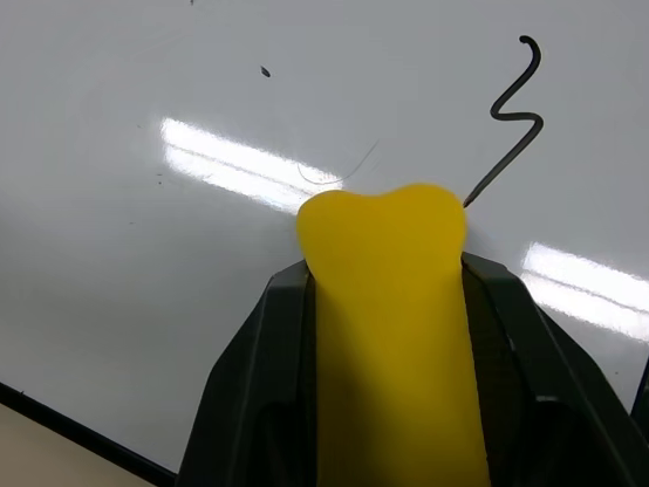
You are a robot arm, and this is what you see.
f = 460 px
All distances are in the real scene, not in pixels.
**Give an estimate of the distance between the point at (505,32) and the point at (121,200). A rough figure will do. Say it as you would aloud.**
eleven centimetres

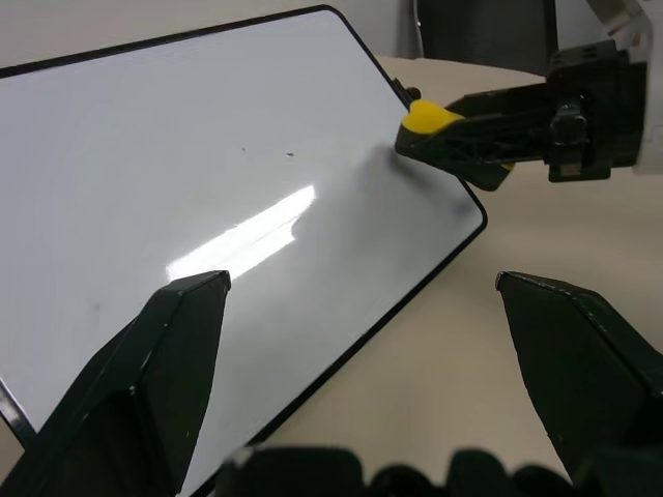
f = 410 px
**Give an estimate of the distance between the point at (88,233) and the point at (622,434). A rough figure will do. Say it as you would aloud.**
eighteen centimetres

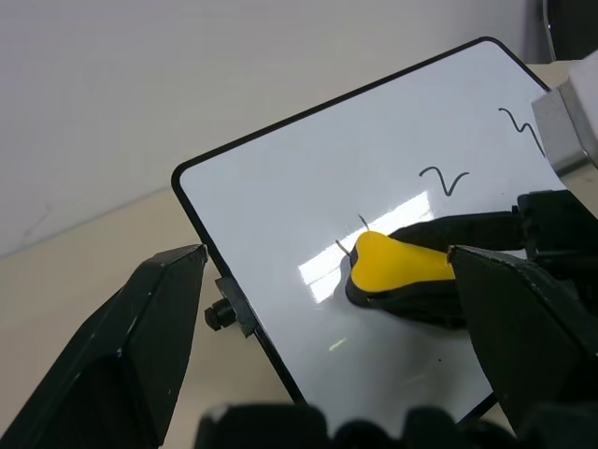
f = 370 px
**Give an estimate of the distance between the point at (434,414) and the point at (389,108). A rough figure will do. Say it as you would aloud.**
twenty-three centimetres

